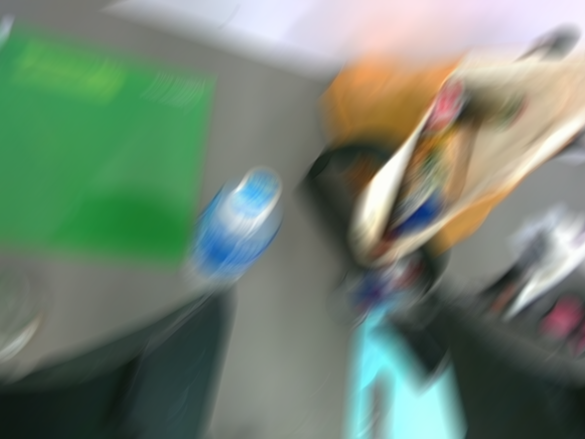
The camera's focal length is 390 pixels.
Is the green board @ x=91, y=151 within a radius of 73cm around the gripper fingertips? Yes.
